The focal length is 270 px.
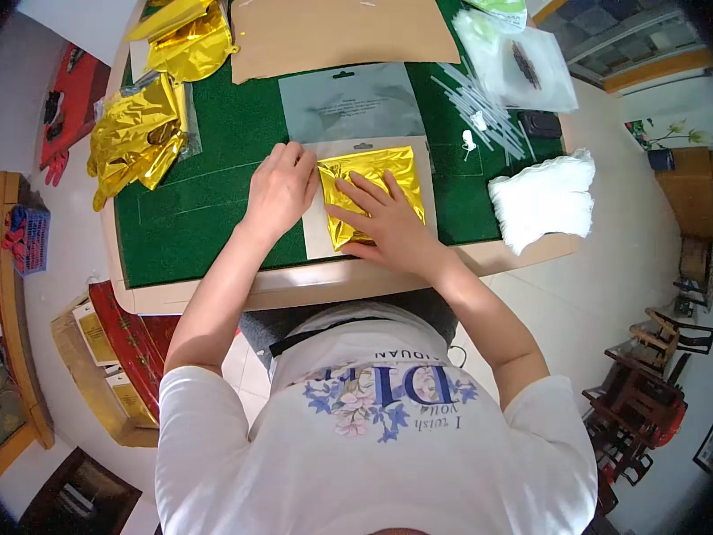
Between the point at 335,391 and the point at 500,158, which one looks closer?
the point at 335,391

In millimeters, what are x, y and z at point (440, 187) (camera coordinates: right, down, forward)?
(128, -121, 388)

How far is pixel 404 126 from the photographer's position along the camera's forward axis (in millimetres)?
360

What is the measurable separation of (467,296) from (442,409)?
14.6cm

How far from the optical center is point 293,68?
13.00 inches

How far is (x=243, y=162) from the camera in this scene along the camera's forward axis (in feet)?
1.148

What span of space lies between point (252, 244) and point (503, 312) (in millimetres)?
317

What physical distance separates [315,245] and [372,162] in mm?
140

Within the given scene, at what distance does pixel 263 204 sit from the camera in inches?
11.36

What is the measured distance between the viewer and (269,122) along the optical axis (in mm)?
345

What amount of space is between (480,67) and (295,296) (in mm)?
530

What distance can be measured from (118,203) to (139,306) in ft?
0.610

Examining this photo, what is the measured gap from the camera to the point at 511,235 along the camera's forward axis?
36.8 cm

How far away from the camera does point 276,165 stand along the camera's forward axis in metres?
0.288

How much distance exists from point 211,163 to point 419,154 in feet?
1.016

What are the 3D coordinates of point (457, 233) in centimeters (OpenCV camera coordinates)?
(15.6, -5.2, 40.0)

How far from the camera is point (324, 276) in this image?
0.382 metres

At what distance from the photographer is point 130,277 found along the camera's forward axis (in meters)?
0.347

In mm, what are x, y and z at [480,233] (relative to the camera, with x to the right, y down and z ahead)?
(198, -54, 401)

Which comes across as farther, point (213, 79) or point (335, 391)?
point (213, 79)
